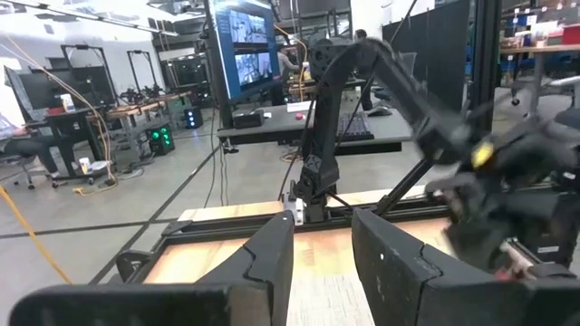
Tell me how far into the scene the surface at (134,100) sits, measured from the camera. (in metres) Number only.

4.69

Can you tell how far the surface at (502,195) is from the camera, in metres? Number only.

0.36

Depth of the surface at (215,172) from the viewer, in metres? Number only.

3.61

Taking depth into account, what's the distance between the surface at (260,177) and the surface at (502,195), in metres? Number only.

2.91

